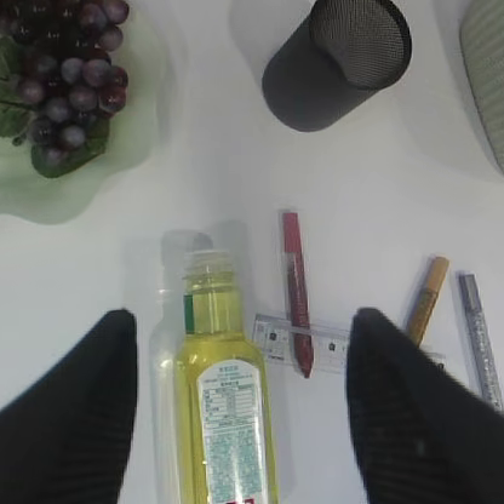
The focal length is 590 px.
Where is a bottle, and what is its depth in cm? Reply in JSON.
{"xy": [223, 410], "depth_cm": 38.6}
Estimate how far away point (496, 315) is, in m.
0.54
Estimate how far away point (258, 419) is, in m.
0.39
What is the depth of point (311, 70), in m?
0.44
